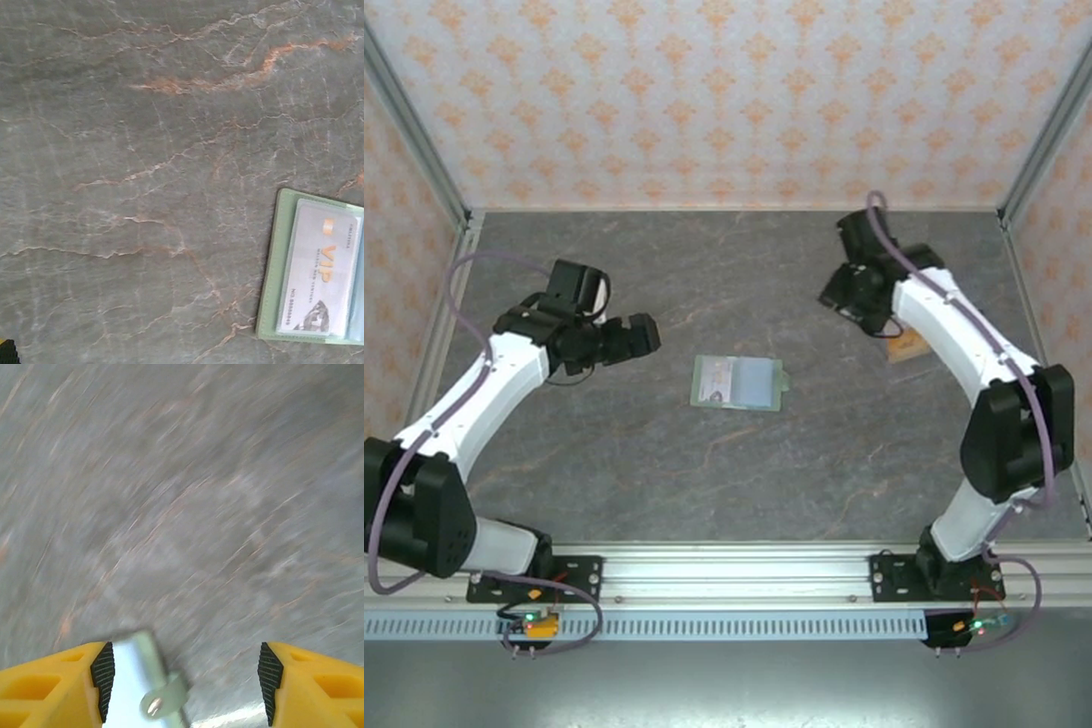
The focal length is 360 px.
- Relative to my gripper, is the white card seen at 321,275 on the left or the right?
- Right.
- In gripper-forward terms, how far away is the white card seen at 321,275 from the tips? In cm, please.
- 14.9 cm.
